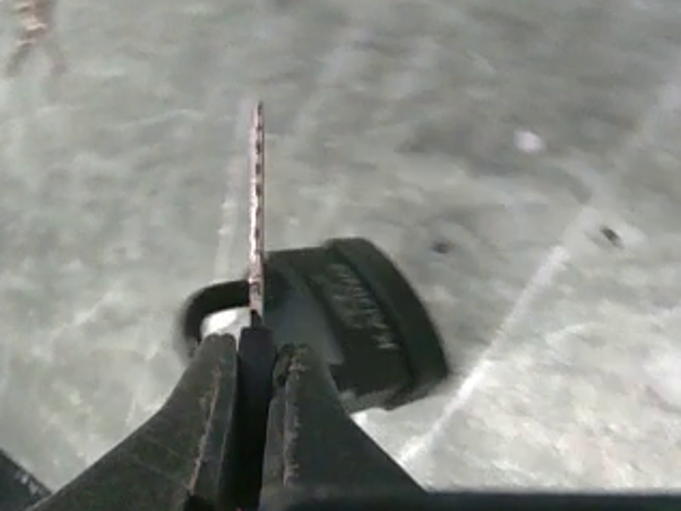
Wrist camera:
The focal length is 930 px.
(1) How much farther from the camera is the point at (372,78) than the point at (243,378)?
Solution: Approx. 19.0 centimeters
(2) Find the distance between the point at (602,424) and the camera.
Solution: Approx. 27.0 centimeters
(3) Guess how far the point at (523,179) is from the lens.
Solution: Approx. 28.1 centimeters
(4) From where the camera is, is the point at (443,91) the more distant one compared to the point at (125,466)? Answer yes or no.
Solution: Yes
(5) Estimate depth: the point at (89,280).
Solution: Approx. 42.3 centimeters
(6) Report the point-to-point distance between the point at (372,78) and the point at (443,91).
Solution: Approx. 2.9 centimeters
